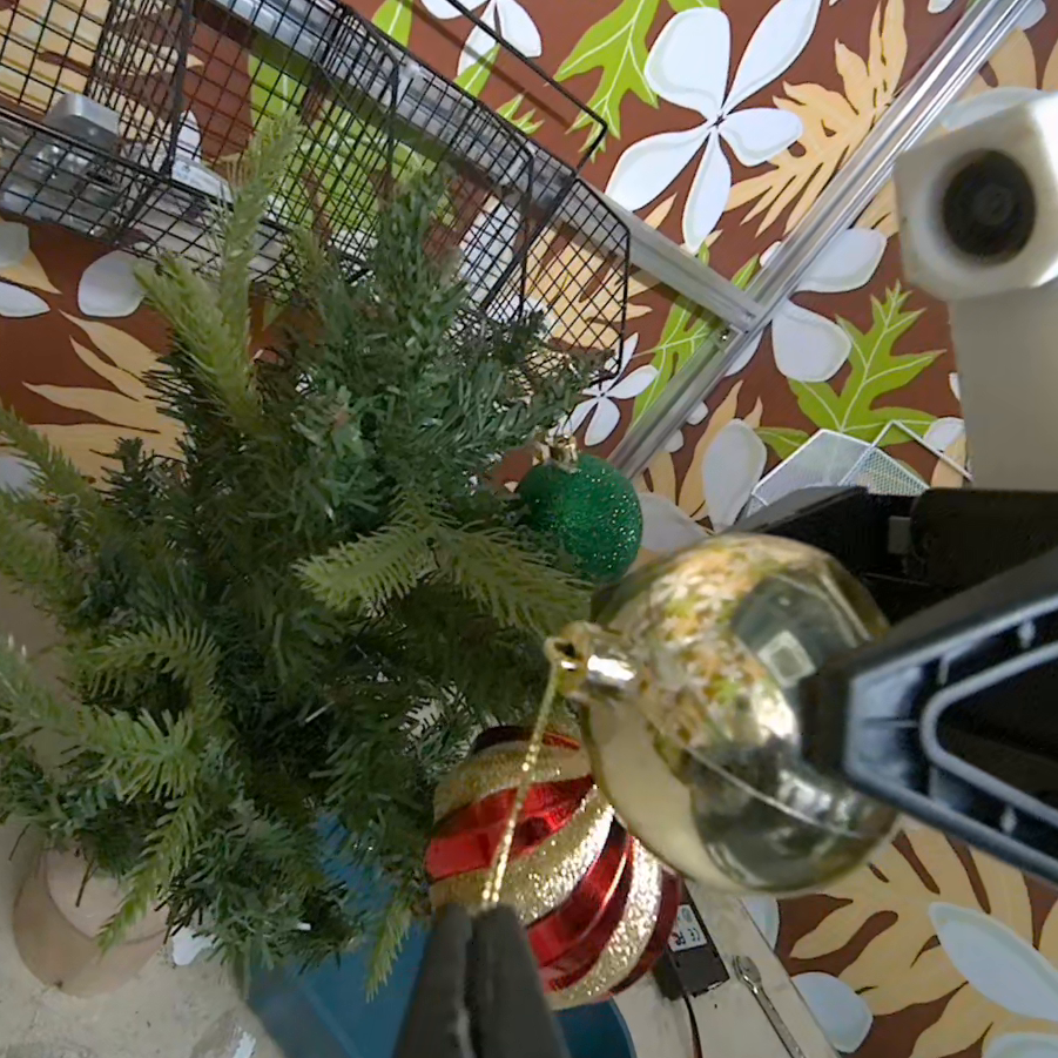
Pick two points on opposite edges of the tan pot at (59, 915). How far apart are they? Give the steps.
Physical span ≈ 6.8 cm
Edge pixels: (19, 891), (138, 968)
Apparent span = √((138 − 19)² + (968 − 891)²) = 142 px
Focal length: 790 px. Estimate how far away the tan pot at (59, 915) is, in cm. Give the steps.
Distance from the camera = focal length × physical span ÷ apparent span = 790 × 6.8 ÷ 142 = 37.8 cm
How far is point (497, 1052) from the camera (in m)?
0.070
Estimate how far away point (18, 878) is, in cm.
41.6
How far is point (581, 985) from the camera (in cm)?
20.1
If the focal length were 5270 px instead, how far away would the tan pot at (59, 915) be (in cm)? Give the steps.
Distance from the camera = focal length × physical span ÷ apparent span = 5270 × 6.8 ÷ 142 = 252.4 cm
